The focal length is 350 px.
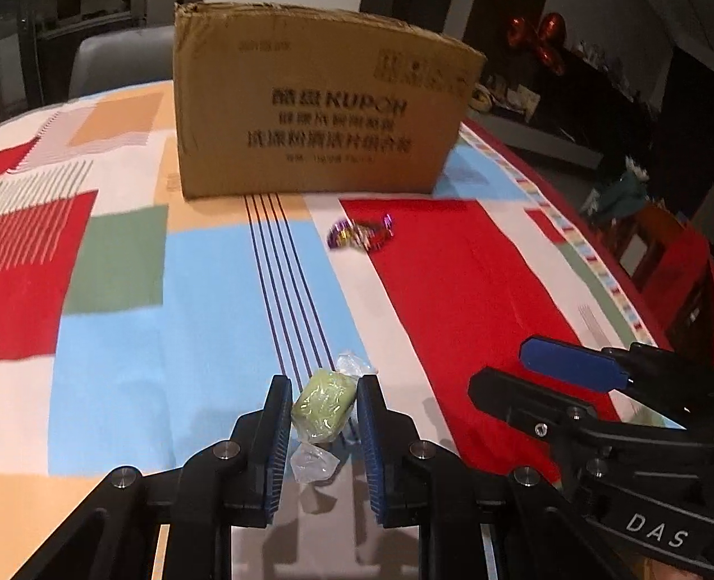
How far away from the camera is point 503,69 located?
6.867ft

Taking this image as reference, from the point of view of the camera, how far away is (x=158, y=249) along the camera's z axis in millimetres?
209

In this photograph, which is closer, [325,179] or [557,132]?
[325,179]

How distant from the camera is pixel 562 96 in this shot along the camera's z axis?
2259 millimetres

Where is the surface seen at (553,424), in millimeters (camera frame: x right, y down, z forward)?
(66, 43, 95)

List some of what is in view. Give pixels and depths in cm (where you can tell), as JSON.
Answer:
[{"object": "cardboard box", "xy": [321, 107], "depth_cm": 22.2}, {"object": "red seat", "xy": [675, 253]}, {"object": "green candy", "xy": [324, 406], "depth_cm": 11.3}, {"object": "patterned tablecloth", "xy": [46, 282], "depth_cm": 16.6}]

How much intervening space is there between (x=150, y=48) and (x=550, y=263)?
729 millimetres

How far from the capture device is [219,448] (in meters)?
0.075

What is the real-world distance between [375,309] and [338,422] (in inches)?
4.40

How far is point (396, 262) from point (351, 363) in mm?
132

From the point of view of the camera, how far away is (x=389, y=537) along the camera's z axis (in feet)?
0.426

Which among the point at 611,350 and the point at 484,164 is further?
the point at 484,164

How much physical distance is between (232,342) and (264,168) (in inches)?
5.57

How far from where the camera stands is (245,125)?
214 mm

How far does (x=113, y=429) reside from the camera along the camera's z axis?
0.128 m

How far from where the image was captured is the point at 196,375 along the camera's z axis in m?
0.161

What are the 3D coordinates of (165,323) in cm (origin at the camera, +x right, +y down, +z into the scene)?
(-10.9, 1.9, 17.5)

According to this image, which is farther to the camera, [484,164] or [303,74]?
[484,164]
